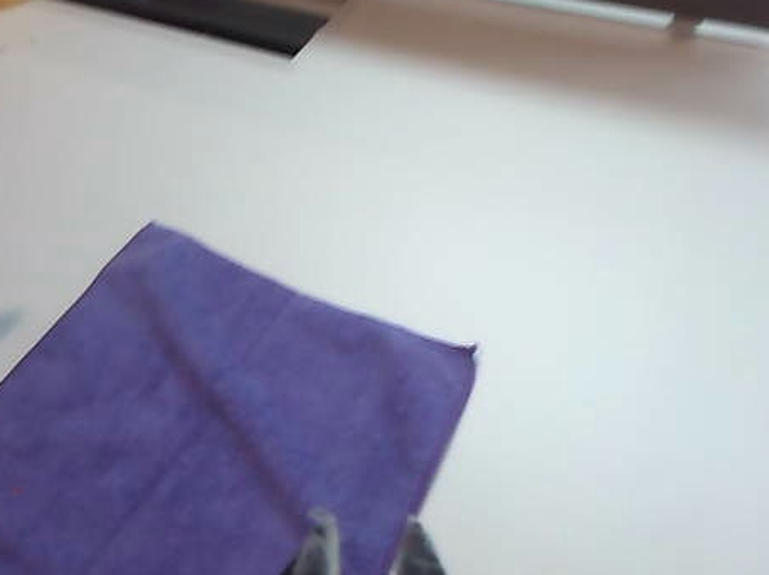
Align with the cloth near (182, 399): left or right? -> Left
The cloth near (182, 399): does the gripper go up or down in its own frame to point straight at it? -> Down
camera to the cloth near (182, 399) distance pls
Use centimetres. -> Approx. 48.7 centimetres
